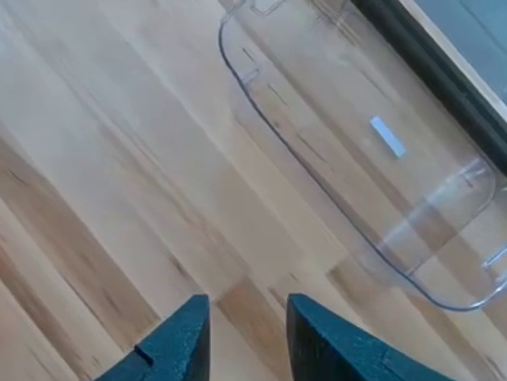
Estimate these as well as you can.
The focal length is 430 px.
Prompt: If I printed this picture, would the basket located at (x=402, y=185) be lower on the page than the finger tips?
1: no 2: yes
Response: 1

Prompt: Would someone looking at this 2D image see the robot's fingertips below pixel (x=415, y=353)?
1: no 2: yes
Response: 1

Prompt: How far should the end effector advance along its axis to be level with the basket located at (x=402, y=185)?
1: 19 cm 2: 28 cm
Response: 2

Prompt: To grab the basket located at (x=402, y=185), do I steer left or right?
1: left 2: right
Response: 2

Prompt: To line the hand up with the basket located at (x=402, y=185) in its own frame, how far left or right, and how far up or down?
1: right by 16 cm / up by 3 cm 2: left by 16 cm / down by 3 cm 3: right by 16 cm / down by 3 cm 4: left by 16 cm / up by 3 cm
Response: 3

